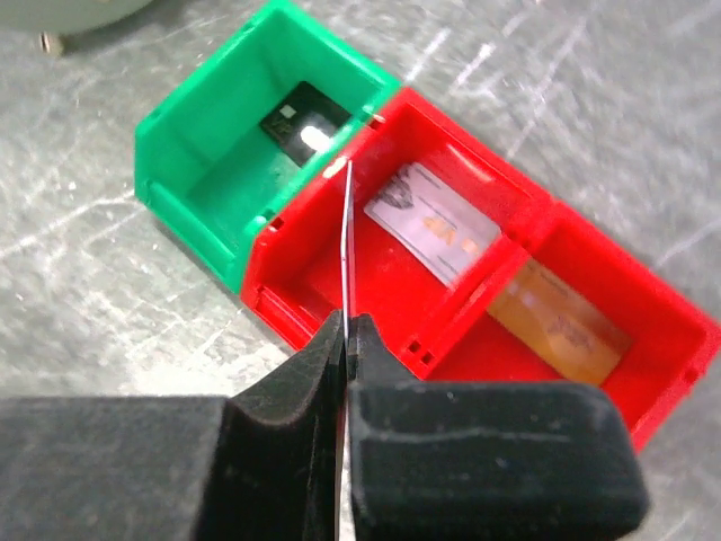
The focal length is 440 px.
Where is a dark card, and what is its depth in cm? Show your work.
Location: (304, 123)
Edge pixels: (281, 146), (329, 98)
Span in the image = sqrt((329 - 281)**2 + (146 - 98)**2) = 68 px
Real span ~ 5.9 cm
Distance = focal length * real span / span in the image = 440 * 5.9 / 68 = 38.2 cm
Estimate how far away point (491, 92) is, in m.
0.370
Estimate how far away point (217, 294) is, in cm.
35.0
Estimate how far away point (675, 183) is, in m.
0.340
